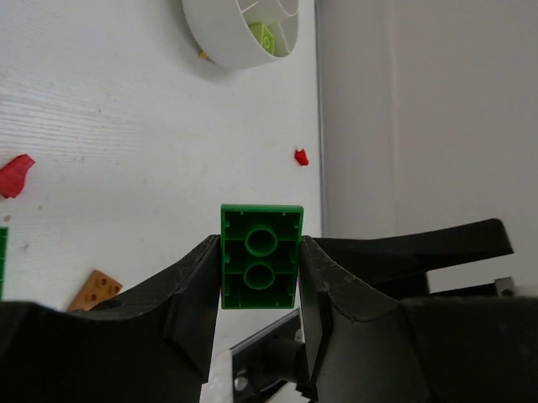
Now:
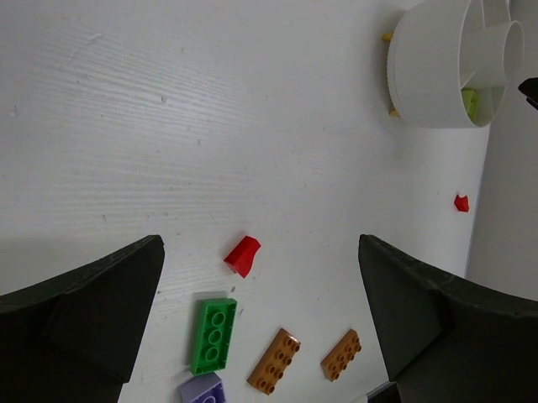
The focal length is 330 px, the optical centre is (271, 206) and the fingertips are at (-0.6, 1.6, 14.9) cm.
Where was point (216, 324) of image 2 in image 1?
out of view
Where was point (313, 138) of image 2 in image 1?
[102, 62]
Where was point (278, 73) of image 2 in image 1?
out of view
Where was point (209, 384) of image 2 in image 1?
out of view
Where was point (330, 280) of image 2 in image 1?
[155, 221]
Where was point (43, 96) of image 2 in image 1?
out of view
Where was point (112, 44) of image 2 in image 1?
out of view
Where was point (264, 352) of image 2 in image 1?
[73, 296]
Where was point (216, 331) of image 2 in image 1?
out of view
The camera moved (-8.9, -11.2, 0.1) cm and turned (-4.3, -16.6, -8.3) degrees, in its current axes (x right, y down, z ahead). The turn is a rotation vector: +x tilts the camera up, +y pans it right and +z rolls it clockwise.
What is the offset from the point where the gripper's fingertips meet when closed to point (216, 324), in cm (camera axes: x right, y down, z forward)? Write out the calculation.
Same point in image 1: out of view, so can't triangulate
Depth ≈ 28.5 cm
Right of the camera = (x - centre x) * depth / focal length = (216 - 271) * 28.5 / 330 = -4.8 cm
Down from the camera = (y - centre y) * depth / focal length = (324 - 206) * 28.5 / 330 = 10.2 cm
Offset = (right, down, depth) - fingertips = (-4.8, 10.2, 28.5) - (-0.6, 1.6, 14.9) = (-4.2, 8.6, 13.6) cm
Would the fingertips close on that exact spot? no
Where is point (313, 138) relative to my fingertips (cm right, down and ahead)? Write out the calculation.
Same point in image 1: (102, 62)
Lens distortion: small
Without the rotation = (102, 62) rotated by (4.3, 16.6, 8.3) degrees = (228, 31)
Disparity in y = 31 - 138 = -107 px
Pixels from centre = 31 - 206 = -175 px
Depth = (focal length * move down - pixels from centre * move ahead) / disparity = (330 * (-11.2) - (-175) * 0.1) / (-107) = (-3696 - (-17.5)) / (-107) = -3678.5 / (-107) = 34.4 cm
Right of the camera = (x - centre x) * depth / focal length = (313 - 271) * 34.4 / 330 = 4.4 cm
Down from the camera = (y - centre y) * depth / focal length = (138 - 206) * 34.4 / 330 = -7.1 cm
Offset = (right, down, depth) - fingertips = (4.4, -7.1, 34.4) - (-0.6, 1.6, 14.9) = (5.0, -8.7, 19.5) cm
Would the fingertips close on that exact spot? no
